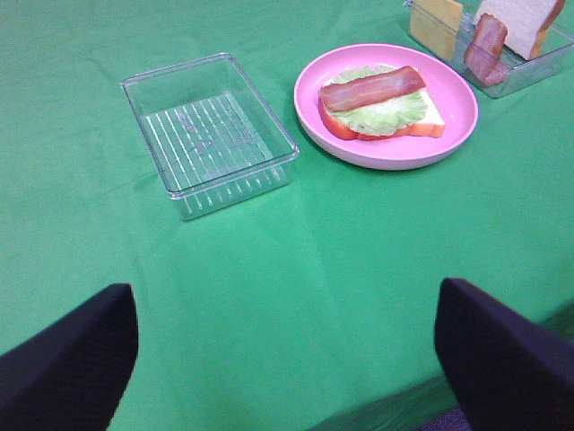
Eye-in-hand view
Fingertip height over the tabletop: 24.5 centimeters
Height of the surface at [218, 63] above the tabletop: 4.1 centimeters
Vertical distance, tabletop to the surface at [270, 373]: 0.0 centimeters
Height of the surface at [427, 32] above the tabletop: 2.3 centimeters
